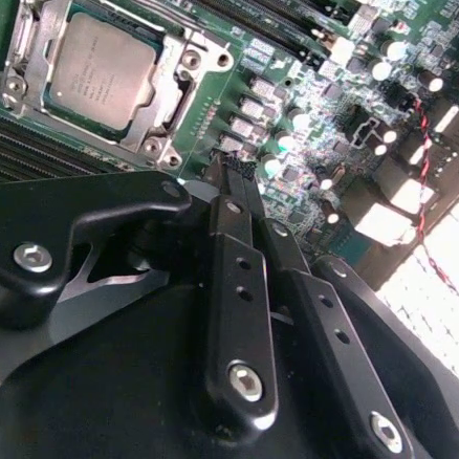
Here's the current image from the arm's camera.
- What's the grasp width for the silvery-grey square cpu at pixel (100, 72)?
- 4.5 centimetres
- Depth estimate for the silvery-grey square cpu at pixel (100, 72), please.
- 18.4 centimetres
